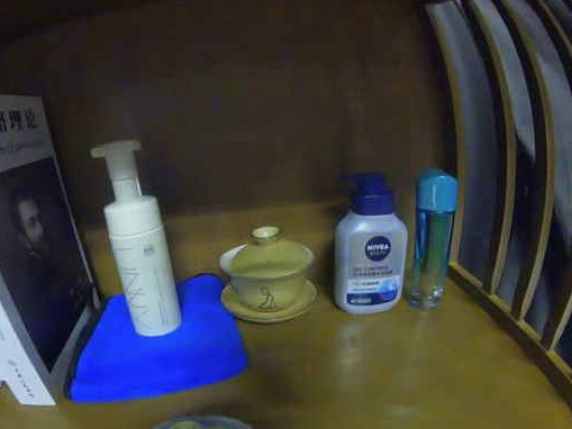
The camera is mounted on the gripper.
the depth at the blue cloth at [160, 353]?
9.1 inches
Which object, the white pump bottle at [141, 247] or the spot at pixel [448, 423], has more distance to the camera?
The white pump bottle at [141, 247]
In this picture, how far from the camera is the blue pump at [370, 247]?
11.6 inches
For this photo, is the spot at pixel [81, 418] or the slim blue-capped bottle at [434, 240] closer to the camera?
The spot at pixel [81, 418]
What depth does the camera see the saucer at [270, 316] at?
11.5 inches
What depth does the camera see the wooden countertop at [379, 409] at?
8.0 inches
